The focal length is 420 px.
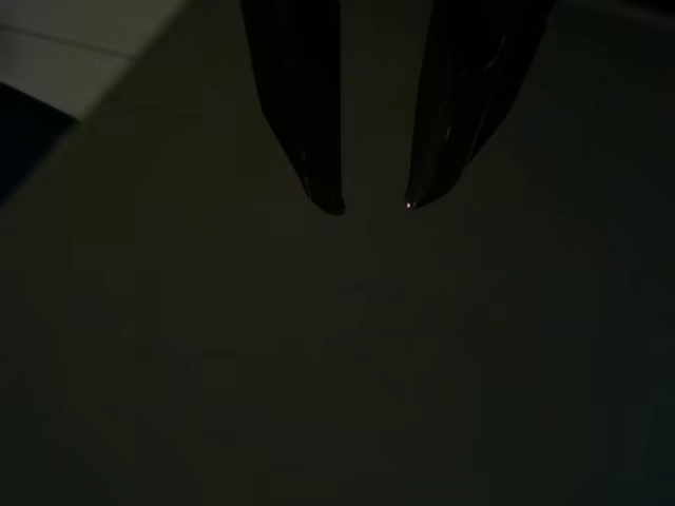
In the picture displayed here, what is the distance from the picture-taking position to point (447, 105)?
0.07 m

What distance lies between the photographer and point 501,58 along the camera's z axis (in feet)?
0.22

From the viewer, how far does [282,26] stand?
6.2 cm

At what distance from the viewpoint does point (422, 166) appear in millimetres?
90

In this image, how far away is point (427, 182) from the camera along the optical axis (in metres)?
0.09

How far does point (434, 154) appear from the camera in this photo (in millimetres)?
84

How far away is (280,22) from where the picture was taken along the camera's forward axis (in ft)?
0.20
